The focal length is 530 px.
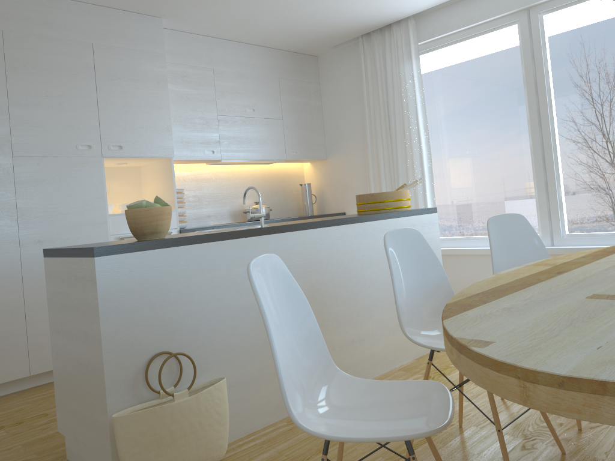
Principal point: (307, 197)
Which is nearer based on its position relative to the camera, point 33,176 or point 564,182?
point 33,176

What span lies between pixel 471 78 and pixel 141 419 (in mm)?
3881

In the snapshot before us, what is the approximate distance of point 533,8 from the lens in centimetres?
424

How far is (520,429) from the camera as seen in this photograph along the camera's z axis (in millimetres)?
2264

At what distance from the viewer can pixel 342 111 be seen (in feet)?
18.6

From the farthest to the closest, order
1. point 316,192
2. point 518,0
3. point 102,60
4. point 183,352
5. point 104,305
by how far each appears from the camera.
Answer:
point 316,192 > point 518,0 > point 102,60 > point 183,352 > point 104,305

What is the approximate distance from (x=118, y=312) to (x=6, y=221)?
1.85 m

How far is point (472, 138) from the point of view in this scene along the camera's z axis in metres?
4.71

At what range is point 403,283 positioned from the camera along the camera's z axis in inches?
85.3

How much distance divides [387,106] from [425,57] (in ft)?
1.89

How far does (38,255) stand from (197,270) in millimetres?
1805

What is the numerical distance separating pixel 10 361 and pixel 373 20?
398 cm

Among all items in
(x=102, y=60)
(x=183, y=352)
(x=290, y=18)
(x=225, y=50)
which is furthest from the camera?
(x=225, y=50)

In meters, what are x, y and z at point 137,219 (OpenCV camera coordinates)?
(-0.74, 0.10, 2.31)

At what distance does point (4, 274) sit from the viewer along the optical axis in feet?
11.3

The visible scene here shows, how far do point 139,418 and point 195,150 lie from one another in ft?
9.94

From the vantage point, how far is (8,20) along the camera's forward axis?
11.7 ft

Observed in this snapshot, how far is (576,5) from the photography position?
4.03 metres

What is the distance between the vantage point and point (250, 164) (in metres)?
5.49

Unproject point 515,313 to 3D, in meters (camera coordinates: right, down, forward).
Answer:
(0.50, 0.28, 1.27)

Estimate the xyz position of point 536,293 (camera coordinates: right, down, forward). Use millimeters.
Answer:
(638, 268, 1480)

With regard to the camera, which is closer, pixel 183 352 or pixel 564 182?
pixel 183 352

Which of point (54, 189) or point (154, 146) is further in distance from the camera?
point (154, 146)
